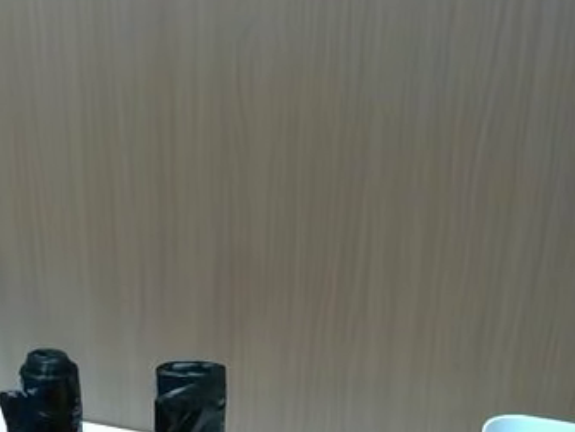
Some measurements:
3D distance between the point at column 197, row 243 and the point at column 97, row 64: 17.7cm
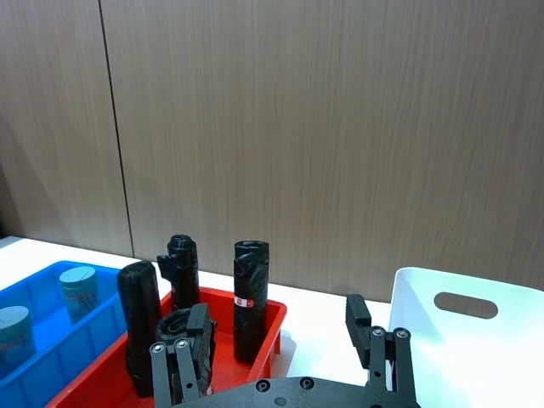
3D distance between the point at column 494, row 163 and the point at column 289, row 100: 31.7cm
